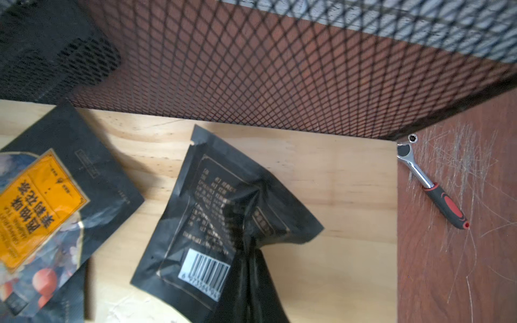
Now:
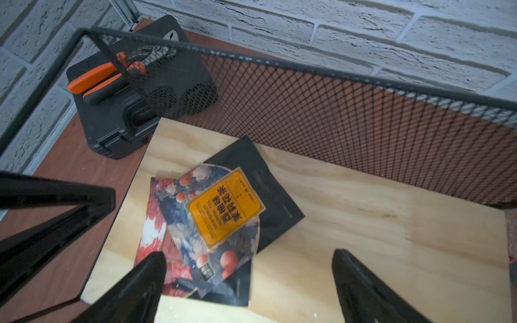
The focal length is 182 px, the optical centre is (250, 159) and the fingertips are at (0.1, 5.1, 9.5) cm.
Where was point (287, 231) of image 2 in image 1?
[124, 223]
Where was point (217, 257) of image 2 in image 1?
[27, 282]
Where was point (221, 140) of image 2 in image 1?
[38, 113]
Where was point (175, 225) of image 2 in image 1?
out of view
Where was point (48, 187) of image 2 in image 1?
out of view
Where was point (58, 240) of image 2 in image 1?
out of view
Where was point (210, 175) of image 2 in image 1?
[10, 167]
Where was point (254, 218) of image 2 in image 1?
[73, 217]
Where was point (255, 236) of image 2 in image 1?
[77, 242]
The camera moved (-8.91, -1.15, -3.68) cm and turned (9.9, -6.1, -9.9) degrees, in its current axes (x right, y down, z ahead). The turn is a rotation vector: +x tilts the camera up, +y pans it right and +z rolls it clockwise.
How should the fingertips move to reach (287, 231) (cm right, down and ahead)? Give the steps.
Same point in image 1: (124, 223)
Lens distortion: small
Without the rotation = (124, 223) rotated by (-9.9, 6.1, 9.9) degrees = (132, 233)
Disparity in x = 132 - 287 = -155 px
Pixels from centre = 132 - 250 = -118 px
Depth = (focal length × move right - pixels from centre × move ahead) / disparity = (182 × (-8.91) - (-118) × (-3.68)) / (-155) = (-1621.62 - 434.24) / (-155) = -2055.86 / (-155) = 13.3 cm
Right of the camera ≈ 2.6 cm
Down from the camera ≈ 4.9 cm
From the fingertips = (right, down, depth) - fingertips = (2.6, 4.9, 13.3) - (0.1, 5.1, 9.5) = (2.5, -0.2, 3.8) cm
If I closed now, would that point be between the fingertips? no
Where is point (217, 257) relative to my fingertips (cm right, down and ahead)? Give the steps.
Same point in image 1: (27, 282)
Lens distortion: small
Without the rotation = (27, 282) rotated by (-9.9, 6.1, 9.9) degrees = (30, 273)
Disparity in x = 30 - 217 = -187 px
Pixels from centre = 30 - 250 = -220 px
Depth = (focal length × move right - pixels from centre × move ahead) / disparity = (182 × (-8.91) - (-220) × (-3.68)) / (-187) = (-1621.62 - 809.6) / (-187) = -2431.22 / (-187) = 13.0 cm
Right of the camera ≈ -2.4 cm
Down from the camera ≈ 6.6 cm
From the fingertips = (right, down, depth) - fingertips = (-2.4, 6.6, 13.0) - (0.1, 5.1, 9.5) = (-2.5, 1.5, 3.5) cm
If I closed now, would that point be between the fingertips? no
